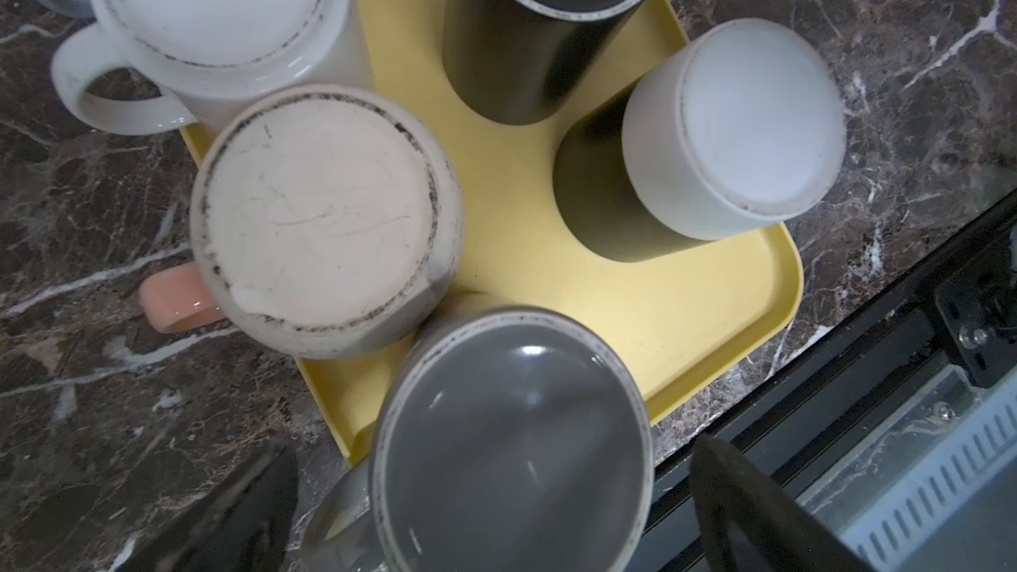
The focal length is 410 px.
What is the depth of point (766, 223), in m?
0.144
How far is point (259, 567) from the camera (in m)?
0.081
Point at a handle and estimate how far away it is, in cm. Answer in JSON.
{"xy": [86, 55], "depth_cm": 13.8}
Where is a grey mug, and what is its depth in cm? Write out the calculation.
Pixel: (494, 496)
Endpoints: (374, 439), (651, 460)
Size in pixels = sqrt((651 - 374)**2 + (460 - 439)**2) = 278 px
Actual size ~ 7.3 cm
Distance from the camera = focal length * actual size / size in pixels = 410 * 7.3 / 278 = 10.8 cm
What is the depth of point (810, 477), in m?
0.243
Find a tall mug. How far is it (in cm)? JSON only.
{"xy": [708, 153], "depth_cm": 13.6}
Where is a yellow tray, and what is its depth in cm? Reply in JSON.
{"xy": [683, 312], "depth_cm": 23.8}
